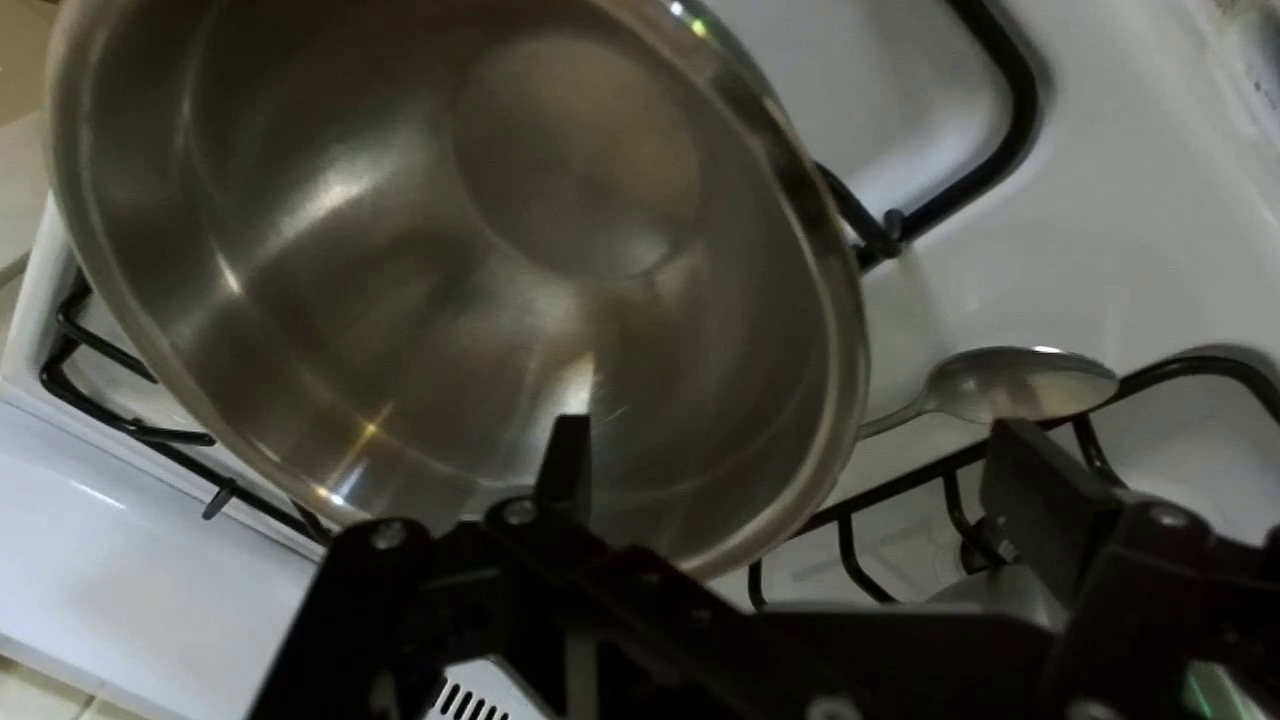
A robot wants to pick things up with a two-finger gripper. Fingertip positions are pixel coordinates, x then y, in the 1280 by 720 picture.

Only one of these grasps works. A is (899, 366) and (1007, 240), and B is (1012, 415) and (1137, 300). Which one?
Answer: B

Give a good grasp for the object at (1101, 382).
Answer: [[941, 327], [986, 424]]

